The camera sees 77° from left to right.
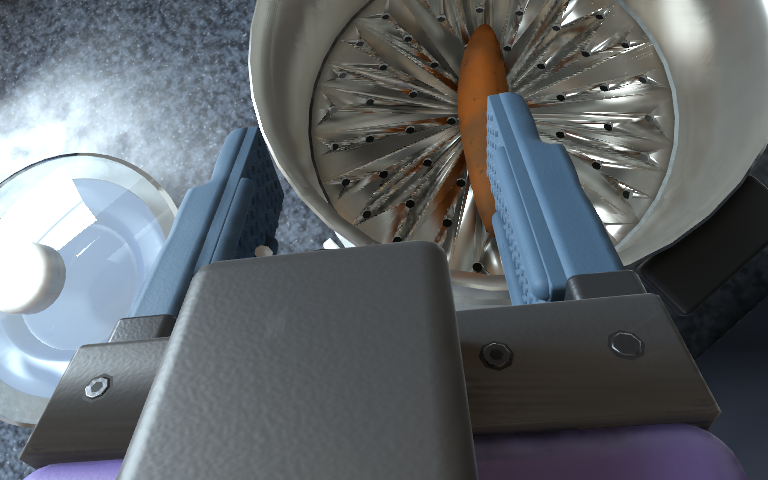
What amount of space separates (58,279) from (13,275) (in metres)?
0.030

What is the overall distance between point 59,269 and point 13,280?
1.20 inches

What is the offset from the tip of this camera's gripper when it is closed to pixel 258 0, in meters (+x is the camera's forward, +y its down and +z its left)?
(0.067, -0.081, 0.056)

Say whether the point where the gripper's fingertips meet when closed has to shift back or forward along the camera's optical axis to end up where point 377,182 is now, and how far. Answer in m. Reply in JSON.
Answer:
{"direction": "forward", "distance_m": 0.129}

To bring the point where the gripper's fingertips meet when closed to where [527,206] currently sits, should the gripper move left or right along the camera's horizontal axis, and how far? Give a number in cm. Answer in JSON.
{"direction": "right", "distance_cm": 3.3}

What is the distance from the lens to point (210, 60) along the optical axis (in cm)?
46.4

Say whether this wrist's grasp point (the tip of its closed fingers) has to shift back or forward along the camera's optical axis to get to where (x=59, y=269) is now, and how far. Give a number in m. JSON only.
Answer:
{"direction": "forward", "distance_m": 0.217}

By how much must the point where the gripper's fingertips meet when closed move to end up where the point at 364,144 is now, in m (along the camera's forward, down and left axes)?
(0.134, -0.028, 0.010)

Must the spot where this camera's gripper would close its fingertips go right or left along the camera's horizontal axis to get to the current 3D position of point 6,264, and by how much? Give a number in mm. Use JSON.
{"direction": "left", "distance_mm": 285}

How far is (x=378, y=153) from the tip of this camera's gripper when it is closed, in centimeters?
13.4

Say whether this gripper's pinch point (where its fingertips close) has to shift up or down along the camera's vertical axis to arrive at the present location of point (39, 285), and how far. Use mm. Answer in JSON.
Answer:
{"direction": "down", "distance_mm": 63}

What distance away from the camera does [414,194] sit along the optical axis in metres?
0.280

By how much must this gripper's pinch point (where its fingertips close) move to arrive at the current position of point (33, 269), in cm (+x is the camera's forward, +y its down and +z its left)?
(20.7, 5.2, 26.2)

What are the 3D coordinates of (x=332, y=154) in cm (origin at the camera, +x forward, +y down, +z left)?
(29.1, -5.2, 3.1)

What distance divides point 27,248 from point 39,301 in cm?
4.2

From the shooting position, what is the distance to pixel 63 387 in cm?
7.6

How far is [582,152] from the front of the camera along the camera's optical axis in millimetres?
273

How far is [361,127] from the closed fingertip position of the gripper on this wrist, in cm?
14.3

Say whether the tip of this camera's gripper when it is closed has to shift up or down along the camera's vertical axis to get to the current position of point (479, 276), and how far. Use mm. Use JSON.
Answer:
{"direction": "down", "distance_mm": 44}

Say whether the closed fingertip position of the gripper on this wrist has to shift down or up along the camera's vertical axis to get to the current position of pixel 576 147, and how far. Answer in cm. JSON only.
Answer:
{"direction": "up", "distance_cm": 2.3}
